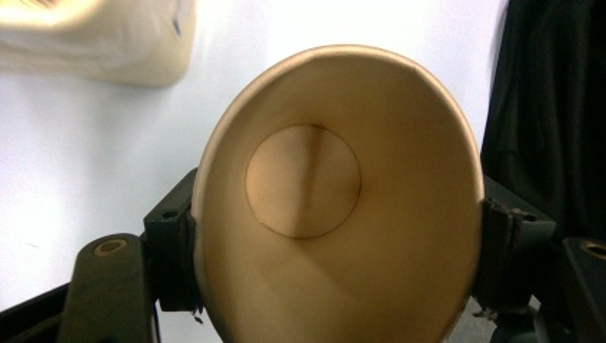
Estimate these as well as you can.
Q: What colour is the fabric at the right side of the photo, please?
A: Black
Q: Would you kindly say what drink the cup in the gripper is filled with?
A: None, the cup is empty.
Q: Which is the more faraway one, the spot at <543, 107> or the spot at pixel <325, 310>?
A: the spot at <543, 107>
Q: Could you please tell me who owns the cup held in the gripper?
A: I can't tell from the photo who owns the cup.
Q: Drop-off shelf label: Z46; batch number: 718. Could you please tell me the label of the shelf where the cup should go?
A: The cup should go to the shelf labelled Z46.
